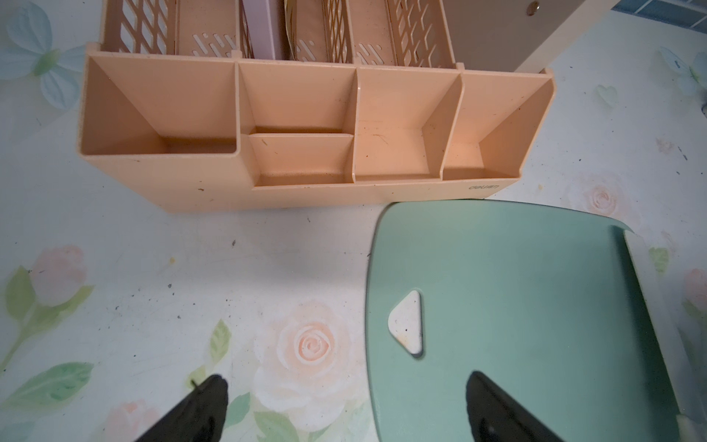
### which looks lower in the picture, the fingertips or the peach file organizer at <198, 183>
the fingertips

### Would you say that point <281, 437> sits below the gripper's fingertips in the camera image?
yes

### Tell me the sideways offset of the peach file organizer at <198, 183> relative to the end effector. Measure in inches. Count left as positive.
+4.1

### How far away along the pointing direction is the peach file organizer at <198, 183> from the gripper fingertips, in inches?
4.2

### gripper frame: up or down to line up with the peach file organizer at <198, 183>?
up

